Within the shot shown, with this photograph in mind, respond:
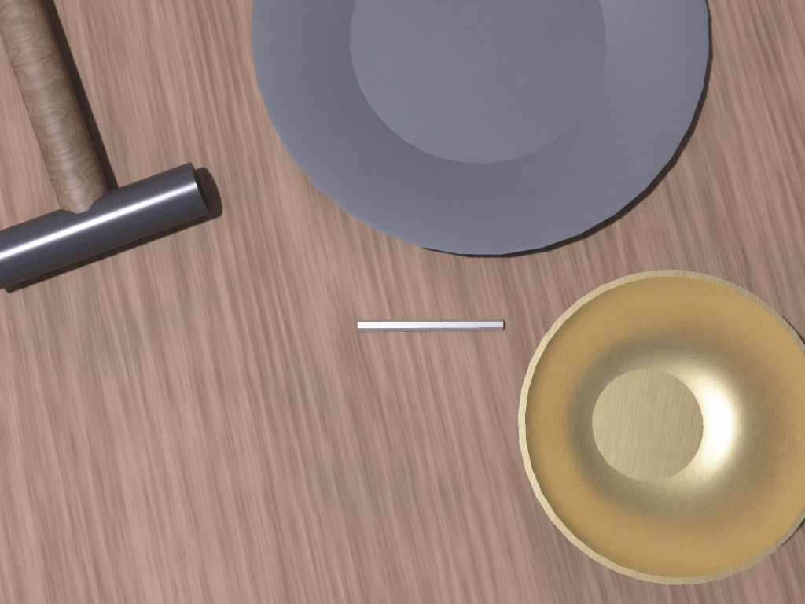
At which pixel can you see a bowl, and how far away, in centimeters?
(668, 427), 50.4 centimeters

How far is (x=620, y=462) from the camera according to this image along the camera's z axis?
502 millimetres

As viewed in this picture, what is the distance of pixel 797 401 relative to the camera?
1.554 ft

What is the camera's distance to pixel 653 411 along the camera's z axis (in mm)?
505

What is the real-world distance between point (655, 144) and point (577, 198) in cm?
4.7

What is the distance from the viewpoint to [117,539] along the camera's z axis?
0.50 meters

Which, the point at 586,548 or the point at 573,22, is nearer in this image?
the point at 586,548

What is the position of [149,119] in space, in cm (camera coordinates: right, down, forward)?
(-12.8, -9.2, 52.4)

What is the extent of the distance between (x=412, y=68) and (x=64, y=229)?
0.19m

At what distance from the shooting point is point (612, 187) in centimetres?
50.7

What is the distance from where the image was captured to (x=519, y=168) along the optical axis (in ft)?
1.70

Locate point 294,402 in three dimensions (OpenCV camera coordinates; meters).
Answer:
(-0.053, 0.049, 0.508)

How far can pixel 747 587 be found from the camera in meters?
0.50

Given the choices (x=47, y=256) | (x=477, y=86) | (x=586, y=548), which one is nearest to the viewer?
(x=586, y=548)

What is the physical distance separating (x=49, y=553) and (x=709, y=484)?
1.049 ft

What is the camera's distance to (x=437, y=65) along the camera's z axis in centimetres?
52.5

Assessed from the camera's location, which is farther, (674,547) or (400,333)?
(400,333)

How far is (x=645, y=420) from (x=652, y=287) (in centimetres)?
7.0
